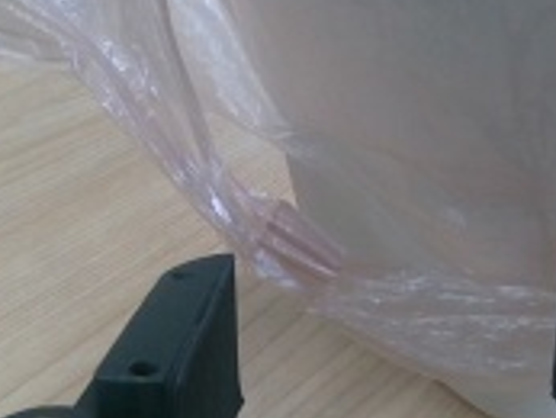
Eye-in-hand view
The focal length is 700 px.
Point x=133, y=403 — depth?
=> 2.8 inches
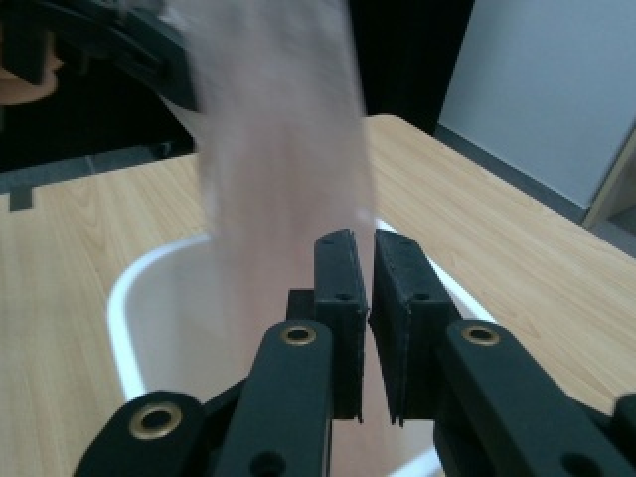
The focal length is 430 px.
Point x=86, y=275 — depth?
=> 15.0 inches
